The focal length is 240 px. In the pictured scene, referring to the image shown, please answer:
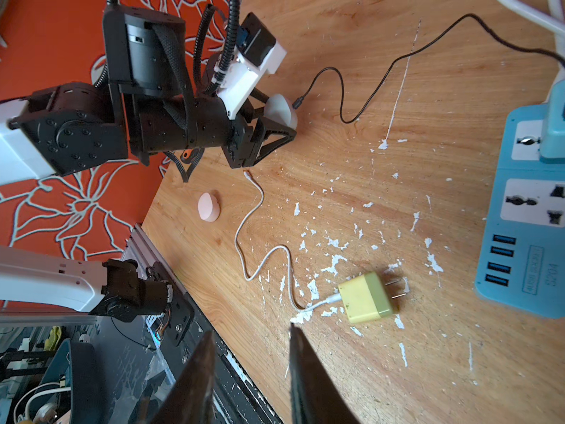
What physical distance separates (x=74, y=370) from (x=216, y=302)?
1.458 ft

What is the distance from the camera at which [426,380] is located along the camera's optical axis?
238 mm

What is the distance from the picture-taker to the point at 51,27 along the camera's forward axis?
1.445 feet

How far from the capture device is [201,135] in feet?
0.846

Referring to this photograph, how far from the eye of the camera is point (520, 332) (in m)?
0.218

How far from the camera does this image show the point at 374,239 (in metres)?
0.297

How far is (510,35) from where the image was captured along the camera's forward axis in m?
0.280

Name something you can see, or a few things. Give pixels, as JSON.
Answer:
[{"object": "power strip", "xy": [538, 221]}]

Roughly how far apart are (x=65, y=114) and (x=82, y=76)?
483mm

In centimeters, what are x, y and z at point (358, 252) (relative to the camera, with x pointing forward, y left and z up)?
(30.2, -8.9, -4.6)

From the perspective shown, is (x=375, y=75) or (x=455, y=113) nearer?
(x=455, y=113)

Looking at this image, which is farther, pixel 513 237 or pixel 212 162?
pixel 212 162

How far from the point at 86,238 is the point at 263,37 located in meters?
0.690

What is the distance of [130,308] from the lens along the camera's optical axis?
397 millimetres

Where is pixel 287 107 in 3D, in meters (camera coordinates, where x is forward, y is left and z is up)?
(0.335, -0.005, 0.138)

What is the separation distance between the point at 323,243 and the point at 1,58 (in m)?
0.701

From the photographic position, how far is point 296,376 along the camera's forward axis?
3.14 inches
